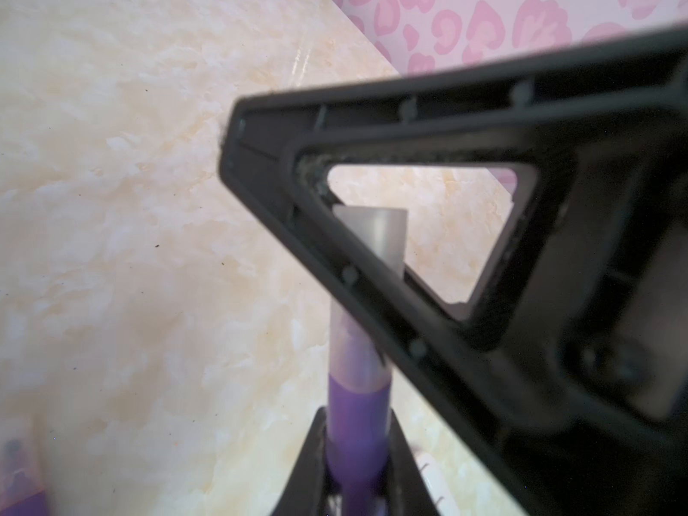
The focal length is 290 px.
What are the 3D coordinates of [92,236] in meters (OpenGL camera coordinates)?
(-0.174, 0.014, -0.205)

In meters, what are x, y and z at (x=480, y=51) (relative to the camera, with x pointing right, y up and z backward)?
(0.233, 0.329, -0.484)

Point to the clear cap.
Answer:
(379, 232)

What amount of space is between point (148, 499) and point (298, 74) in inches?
16.73

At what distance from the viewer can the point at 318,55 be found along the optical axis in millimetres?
434

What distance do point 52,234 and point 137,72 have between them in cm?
17.6

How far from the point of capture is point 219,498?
0.17 metres

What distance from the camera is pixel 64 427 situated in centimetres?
15.9

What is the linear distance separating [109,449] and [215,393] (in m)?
0.06

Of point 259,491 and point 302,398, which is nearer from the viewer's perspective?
point 259,491

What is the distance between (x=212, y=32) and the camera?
35.5 centimetres

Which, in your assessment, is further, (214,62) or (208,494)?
(214,62)

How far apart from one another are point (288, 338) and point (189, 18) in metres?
0.37

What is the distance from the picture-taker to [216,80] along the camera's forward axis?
322mm

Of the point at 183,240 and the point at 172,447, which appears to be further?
the point at 183,240

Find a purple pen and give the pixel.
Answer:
(358, 402)

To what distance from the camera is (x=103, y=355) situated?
0.587ft

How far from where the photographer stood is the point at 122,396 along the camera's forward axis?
174 millimetres

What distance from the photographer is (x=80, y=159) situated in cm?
22.5
